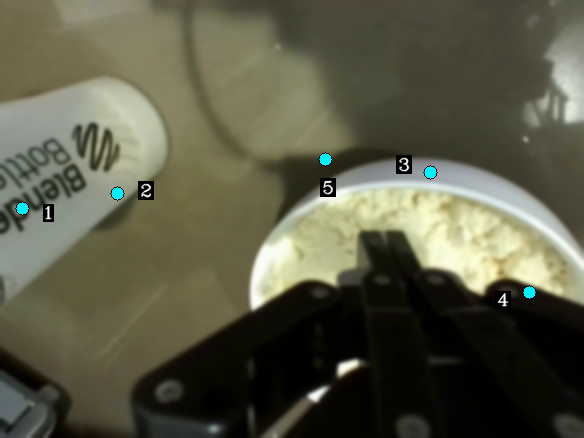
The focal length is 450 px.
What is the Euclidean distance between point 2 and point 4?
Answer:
20.7 cm
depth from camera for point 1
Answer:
18.6 cm
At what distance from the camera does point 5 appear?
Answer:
25.5 cm
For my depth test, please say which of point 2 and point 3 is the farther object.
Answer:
point 2
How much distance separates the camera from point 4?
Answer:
11.7 cm
